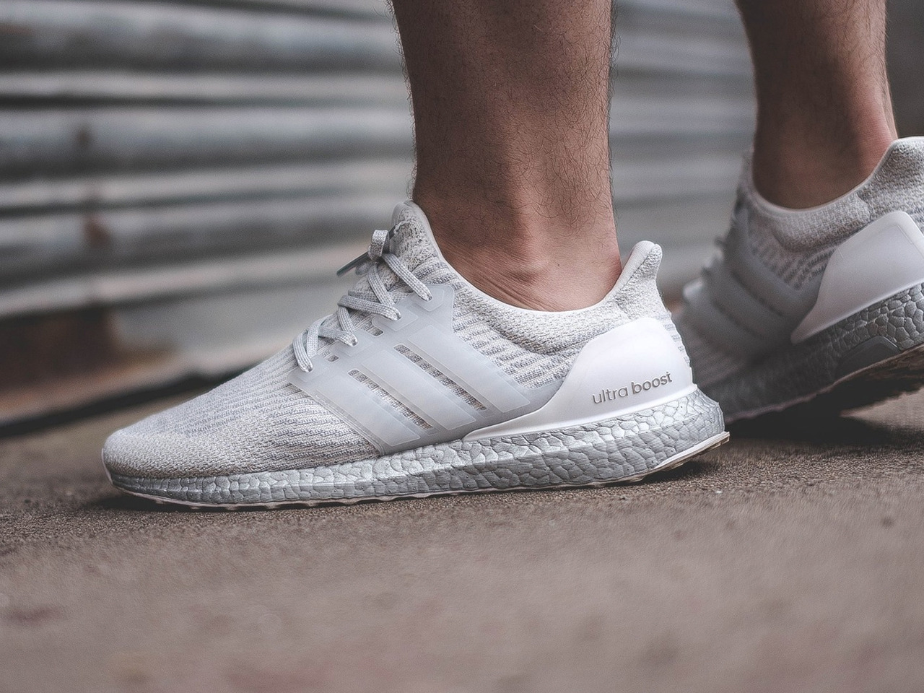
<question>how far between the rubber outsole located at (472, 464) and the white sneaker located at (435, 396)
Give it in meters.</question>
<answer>Around 0.037 metres.</answer>
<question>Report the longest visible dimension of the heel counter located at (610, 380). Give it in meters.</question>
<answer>Around 0.111 metres.</answer>
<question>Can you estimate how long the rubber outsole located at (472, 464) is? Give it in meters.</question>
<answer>Around 0.295 metres.</answer>
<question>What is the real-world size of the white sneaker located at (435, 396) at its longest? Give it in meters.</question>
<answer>Around 0.282 metres.</answer>
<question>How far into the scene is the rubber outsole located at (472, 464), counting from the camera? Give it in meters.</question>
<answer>Around 0.613 metres.</answer>
